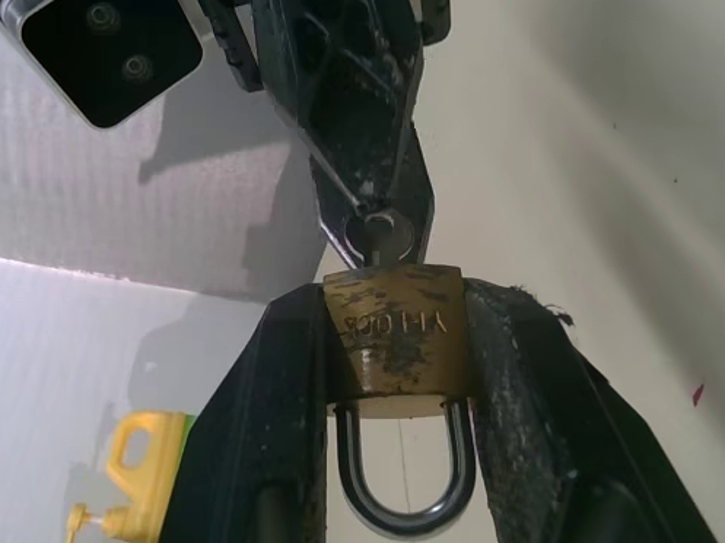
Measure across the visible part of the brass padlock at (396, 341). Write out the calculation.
Real size ≈ 2.0 cm
Edges: (336, 346), (467, 336)
Size in pixels = √((467 - 336)² + (346 - 336)²) = 131 px
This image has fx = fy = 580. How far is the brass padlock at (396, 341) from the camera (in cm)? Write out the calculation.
Distance from the camera = focal length · real size / size in pixels = 580 · 2.0 / 131 = 8.9 cm
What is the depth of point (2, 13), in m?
0.132
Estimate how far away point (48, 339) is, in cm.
69.7
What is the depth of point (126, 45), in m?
0.146
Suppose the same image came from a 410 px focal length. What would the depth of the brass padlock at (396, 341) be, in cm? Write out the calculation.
Distance from the camera = focal length · real size / size in pixels = 410 · 2.0 / 131 = 6.3 cm
